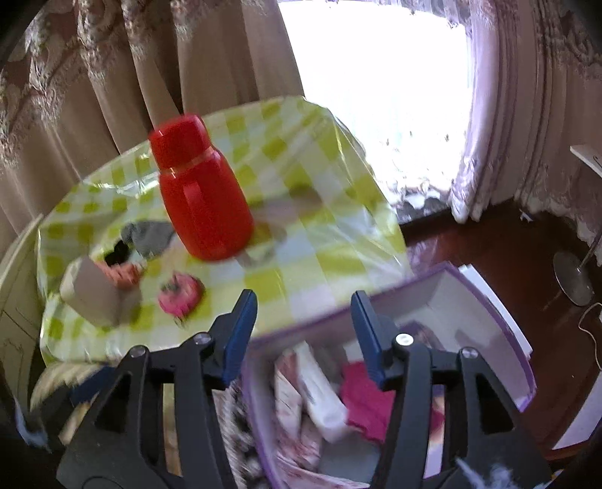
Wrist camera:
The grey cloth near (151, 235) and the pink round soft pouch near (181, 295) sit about 20.4 cm from each other.
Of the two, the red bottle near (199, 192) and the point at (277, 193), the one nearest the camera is the red bottle near (199, 192).
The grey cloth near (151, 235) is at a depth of 41.7 cm.
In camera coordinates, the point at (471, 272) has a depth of 38.1 cm.
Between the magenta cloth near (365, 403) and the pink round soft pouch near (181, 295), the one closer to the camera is the magenta cloth.
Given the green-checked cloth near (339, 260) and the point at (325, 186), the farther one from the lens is the point at (325, 186).
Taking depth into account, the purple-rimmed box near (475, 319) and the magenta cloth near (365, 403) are 18.8 cm apart.
